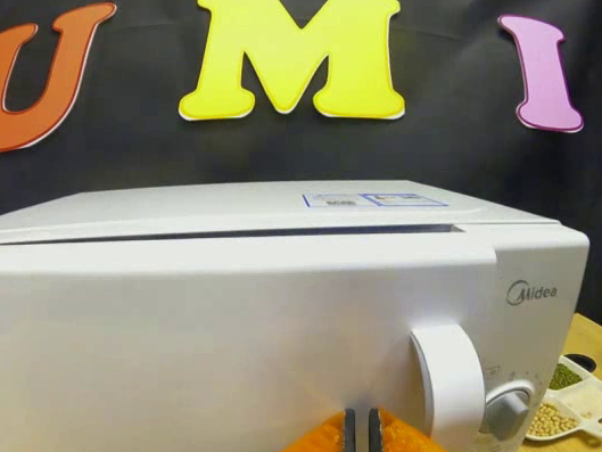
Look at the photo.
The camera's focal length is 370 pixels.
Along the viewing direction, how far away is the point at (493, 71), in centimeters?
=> Around 52.1 centimeters.
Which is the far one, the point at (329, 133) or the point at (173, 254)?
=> The point at (329, 133).
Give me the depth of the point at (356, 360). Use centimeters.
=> Around 12.9 centimeters.
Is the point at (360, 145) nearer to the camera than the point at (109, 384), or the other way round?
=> The point at (109, 384).
